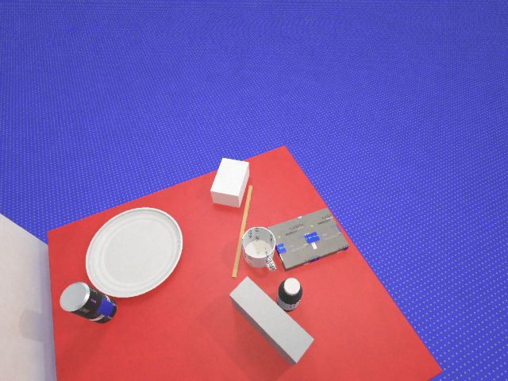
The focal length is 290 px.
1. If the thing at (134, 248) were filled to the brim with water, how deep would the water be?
0.017 m.
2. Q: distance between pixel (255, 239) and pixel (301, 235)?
0.115 m.
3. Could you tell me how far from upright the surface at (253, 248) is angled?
90°.
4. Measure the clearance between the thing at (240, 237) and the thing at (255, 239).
0.008 m.
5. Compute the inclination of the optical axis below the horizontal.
56°.
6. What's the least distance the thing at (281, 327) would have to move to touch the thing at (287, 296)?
0.018 m.
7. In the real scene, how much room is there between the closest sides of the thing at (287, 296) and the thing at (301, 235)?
0.040 m.
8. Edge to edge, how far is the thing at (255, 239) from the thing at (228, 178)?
0.102 m.
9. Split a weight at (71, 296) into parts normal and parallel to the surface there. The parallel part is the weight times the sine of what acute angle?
0°.
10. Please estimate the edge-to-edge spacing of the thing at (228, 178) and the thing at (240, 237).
0.009 m.
